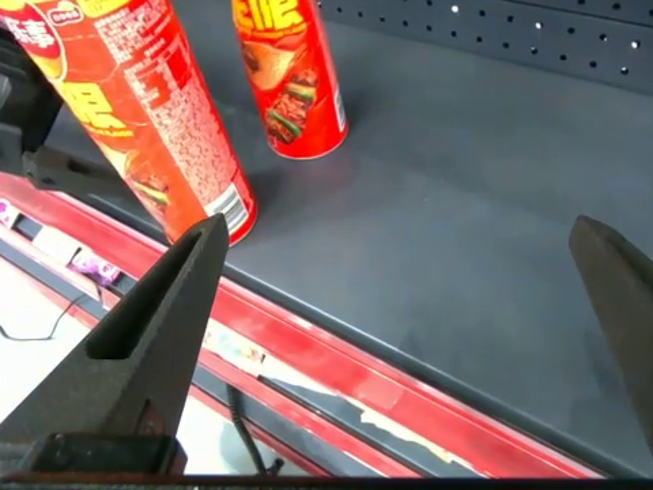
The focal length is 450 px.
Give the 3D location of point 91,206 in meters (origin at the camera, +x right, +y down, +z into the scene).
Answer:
(-0.175, -0.029, 0.349)

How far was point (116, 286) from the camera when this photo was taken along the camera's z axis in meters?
0.83

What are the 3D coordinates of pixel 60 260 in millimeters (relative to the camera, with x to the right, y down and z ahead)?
(-494, 29, 871)

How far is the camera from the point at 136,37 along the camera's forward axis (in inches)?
7.14

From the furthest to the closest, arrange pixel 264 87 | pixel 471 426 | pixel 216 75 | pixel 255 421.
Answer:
pixel 255 421 → pixel 216 75 → pixel 264 87 → pixel 471 426

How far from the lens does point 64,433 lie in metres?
0.07

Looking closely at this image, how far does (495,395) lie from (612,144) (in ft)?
0.71

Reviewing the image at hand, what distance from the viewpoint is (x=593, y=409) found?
20.5cm

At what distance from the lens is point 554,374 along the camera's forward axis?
21.8 centimetres

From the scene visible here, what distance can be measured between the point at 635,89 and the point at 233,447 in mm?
1091

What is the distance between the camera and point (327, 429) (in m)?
0.64

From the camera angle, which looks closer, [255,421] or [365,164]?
[365,164]

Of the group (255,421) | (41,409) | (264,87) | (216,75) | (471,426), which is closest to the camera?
(41,409)

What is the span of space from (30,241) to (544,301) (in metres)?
0.98

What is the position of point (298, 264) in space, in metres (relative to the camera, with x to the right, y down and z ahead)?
(-0.017, 0.012, 0.280)

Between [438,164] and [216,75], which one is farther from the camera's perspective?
[216,75]

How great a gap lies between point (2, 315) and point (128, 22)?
1.56 m

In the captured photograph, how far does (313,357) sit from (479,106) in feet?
0.77

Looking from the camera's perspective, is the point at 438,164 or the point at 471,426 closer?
the point at 471,426

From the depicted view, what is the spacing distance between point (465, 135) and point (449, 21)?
0.426ft

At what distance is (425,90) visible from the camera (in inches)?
14.49

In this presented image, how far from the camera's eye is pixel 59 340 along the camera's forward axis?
4.419 feet

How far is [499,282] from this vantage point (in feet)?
0.83
